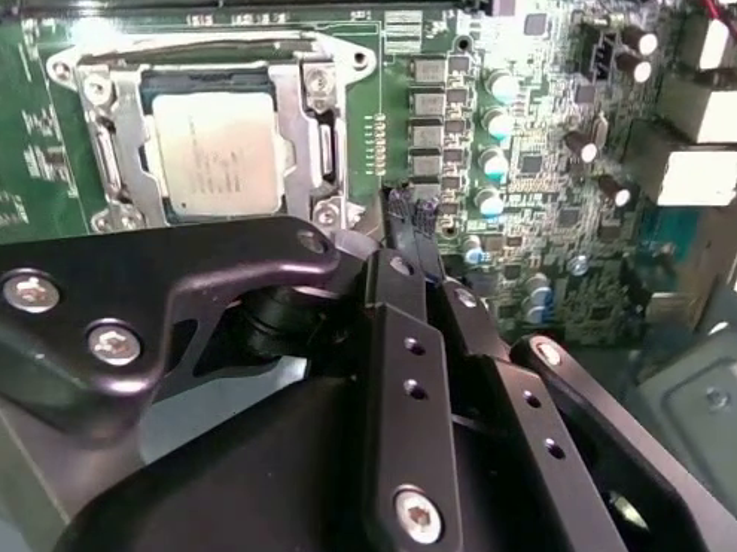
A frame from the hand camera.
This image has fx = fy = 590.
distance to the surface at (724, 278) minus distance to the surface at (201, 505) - 12.8 centimeters.
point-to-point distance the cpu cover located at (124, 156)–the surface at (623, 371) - 20.3 centimeters.
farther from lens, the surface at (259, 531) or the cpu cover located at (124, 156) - The cpu cover located at (124, 156).
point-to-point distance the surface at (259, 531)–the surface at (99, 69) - 16.1 centimeters.
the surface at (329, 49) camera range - 17.8 centimeters.
